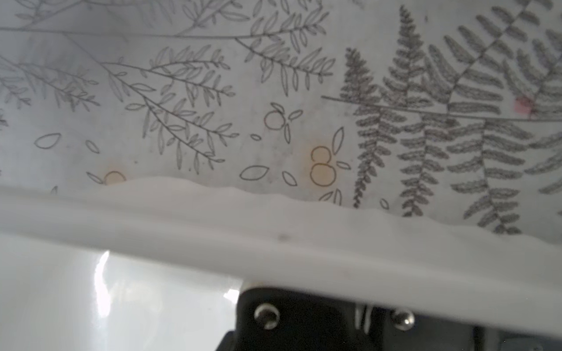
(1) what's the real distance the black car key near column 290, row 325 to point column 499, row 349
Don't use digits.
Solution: seven centimetres
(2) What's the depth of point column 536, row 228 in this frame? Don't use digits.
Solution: ten centimetres
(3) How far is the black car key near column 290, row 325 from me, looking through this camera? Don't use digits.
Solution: eight centimetres
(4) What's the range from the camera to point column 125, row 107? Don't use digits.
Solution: eleven centimetres
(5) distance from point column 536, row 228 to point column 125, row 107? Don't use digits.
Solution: fifteen centimetres
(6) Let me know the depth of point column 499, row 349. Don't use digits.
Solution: nine centimetres
